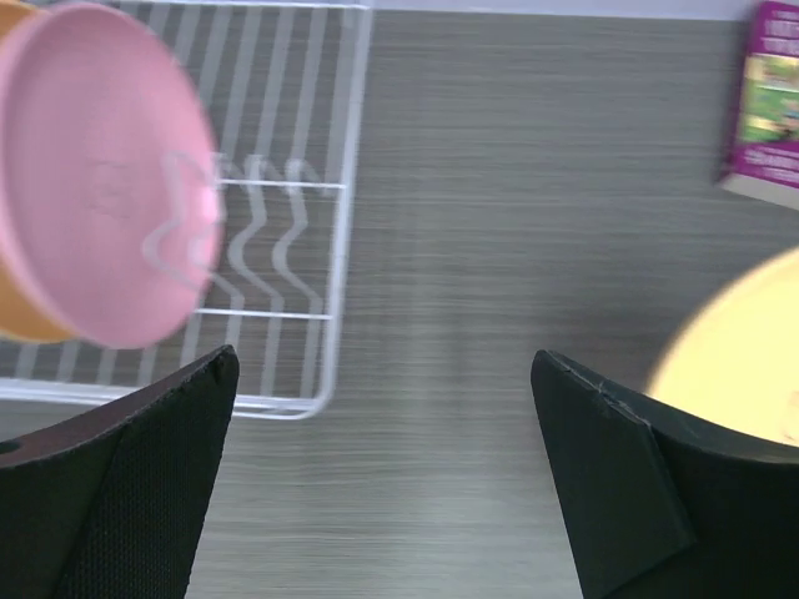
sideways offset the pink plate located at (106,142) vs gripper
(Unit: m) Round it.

It comes to 0.18 meters left.

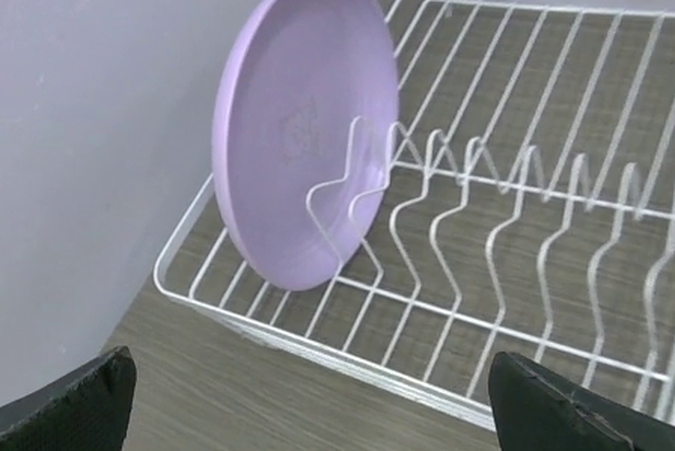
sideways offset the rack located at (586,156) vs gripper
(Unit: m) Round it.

It comes to 0.20 meters right.

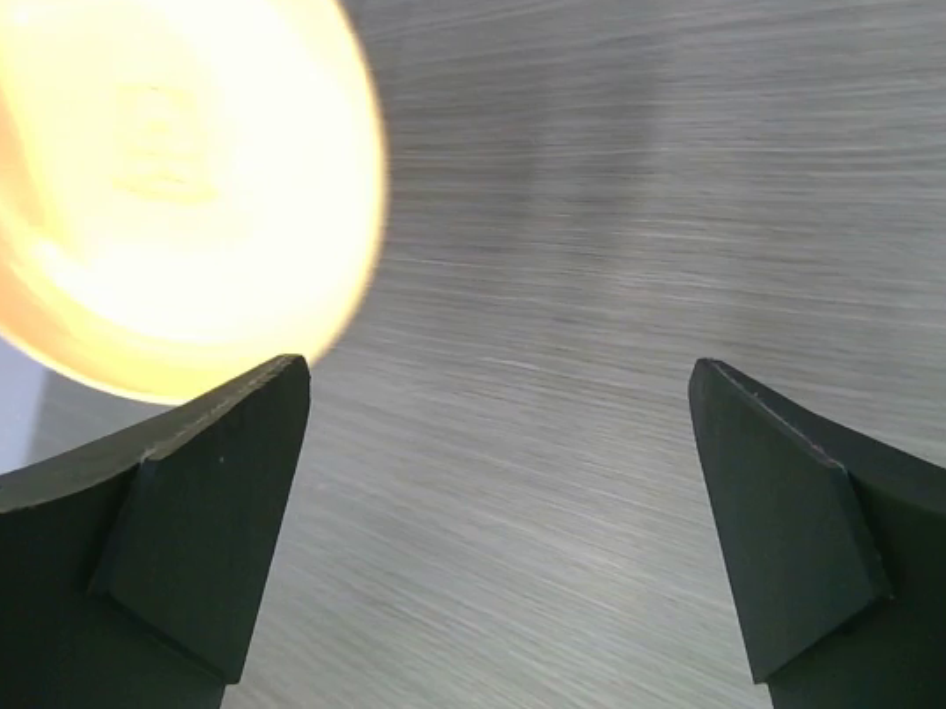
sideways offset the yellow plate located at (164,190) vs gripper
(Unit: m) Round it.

It comes to 0.13 meters left.

